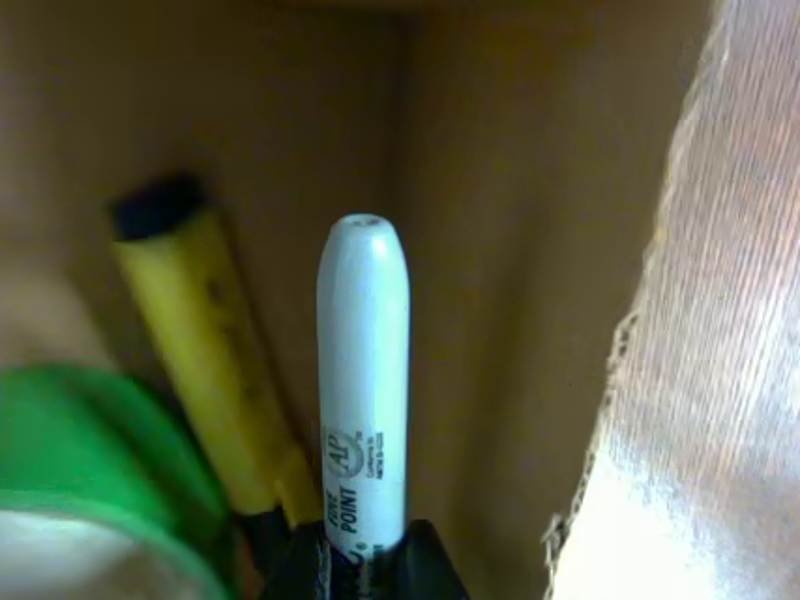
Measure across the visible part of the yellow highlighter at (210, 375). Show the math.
Physical span ≈ 2.5 cm
Edge pixels: (177, 391), (267, 350)
Apparent span = √((267 − 177)² + (391 − 350)²) = 99 px
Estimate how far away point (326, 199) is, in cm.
15.0
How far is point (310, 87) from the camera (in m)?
0.138
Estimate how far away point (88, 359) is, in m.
0.154
